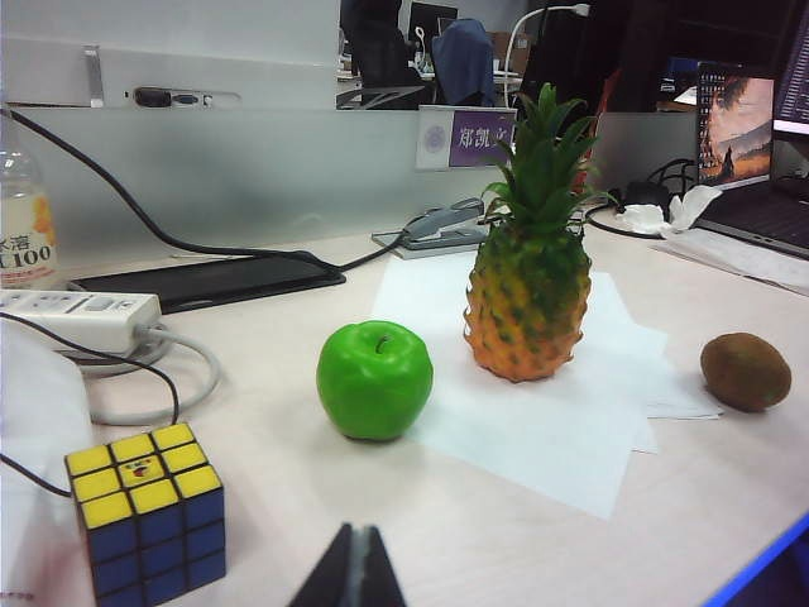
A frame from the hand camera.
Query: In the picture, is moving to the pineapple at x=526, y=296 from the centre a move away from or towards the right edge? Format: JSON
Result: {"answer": "towards"}
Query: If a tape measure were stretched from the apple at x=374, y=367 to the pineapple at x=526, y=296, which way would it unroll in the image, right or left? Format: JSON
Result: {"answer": "right"}
